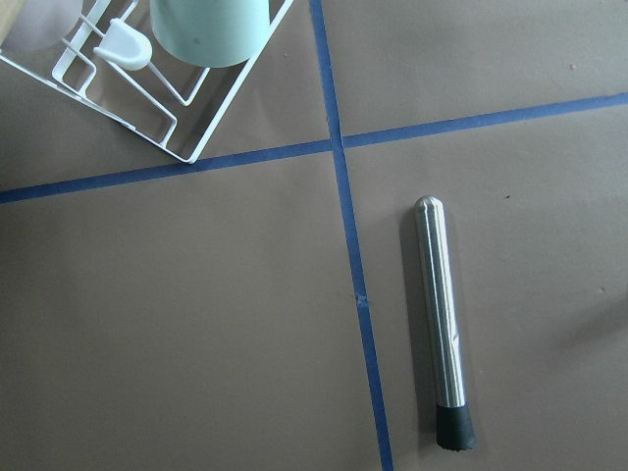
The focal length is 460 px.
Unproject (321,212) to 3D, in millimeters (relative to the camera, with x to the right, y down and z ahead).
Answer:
(6, -22, 382)

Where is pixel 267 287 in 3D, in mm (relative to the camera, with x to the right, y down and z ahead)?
(-40, 41, 383)

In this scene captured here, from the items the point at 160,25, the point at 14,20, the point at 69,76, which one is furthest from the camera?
the point at 69,76

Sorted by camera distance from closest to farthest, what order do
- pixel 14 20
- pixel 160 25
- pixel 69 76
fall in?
pixel 14 20 → pixel 160 25 → pixel 69 76

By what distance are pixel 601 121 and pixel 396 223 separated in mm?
193

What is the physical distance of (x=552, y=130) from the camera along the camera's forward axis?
0.382 metres

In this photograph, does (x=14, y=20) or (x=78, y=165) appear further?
(x=78, y=165)

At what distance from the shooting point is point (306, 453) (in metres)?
0.390

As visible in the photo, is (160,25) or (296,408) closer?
(160,25)

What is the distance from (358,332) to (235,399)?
4.67 inches

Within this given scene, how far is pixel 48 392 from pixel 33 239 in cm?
12.9

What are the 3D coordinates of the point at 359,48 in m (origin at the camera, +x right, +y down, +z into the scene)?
(0.037, -0.156, 0.376)

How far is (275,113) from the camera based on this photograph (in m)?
0.378

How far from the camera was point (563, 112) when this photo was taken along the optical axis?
1.252 feet

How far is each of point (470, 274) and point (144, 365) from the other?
285 mm

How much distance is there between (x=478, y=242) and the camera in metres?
0.385

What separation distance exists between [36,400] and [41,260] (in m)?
0.119

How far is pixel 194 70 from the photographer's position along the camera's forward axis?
1.220 ft

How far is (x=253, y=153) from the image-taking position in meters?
0.379

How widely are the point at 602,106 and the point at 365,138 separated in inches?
7.95

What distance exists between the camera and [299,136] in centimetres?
37.9

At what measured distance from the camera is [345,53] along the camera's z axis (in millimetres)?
376
